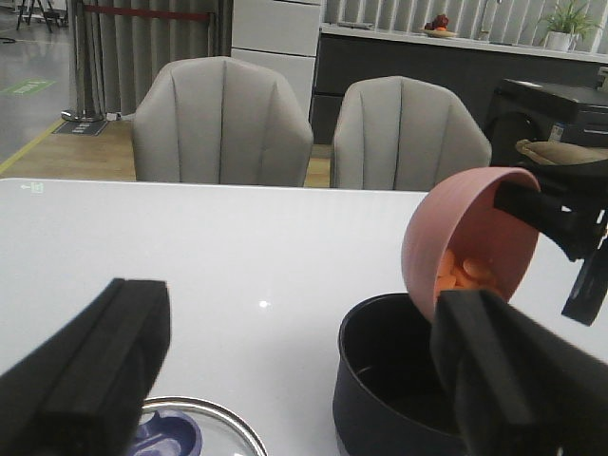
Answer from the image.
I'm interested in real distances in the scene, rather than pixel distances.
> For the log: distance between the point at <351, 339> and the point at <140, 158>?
About 90.5 cm.
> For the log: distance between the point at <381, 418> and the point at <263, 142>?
About 103.0 cm.
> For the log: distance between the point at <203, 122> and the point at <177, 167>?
About 14.5 cm.
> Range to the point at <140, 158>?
About 117.1 cm.
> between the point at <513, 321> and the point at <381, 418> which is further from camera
The point at <381, 418>.
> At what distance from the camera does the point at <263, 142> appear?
About 129.5 cm.
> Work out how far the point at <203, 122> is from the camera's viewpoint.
About 127.4 cm.
